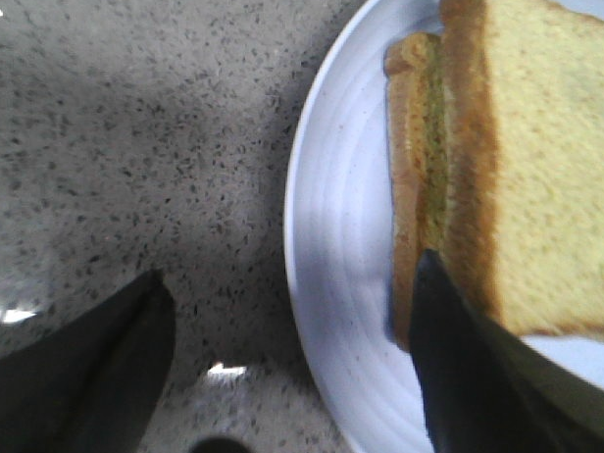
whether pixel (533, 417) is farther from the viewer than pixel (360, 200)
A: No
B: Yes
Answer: A
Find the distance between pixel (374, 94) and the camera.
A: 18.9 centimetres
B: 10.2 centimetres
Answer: A
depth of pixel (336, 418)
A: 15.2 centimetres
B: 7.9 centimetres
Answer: A
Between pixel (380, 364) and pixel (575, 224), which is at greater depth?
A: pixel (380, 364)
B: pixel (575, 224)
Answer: A
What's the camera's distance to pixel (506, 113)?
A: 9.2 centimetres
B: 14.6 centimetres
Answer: B
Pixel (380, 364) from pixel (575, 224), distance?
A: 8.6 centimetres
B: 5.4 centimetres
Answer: A
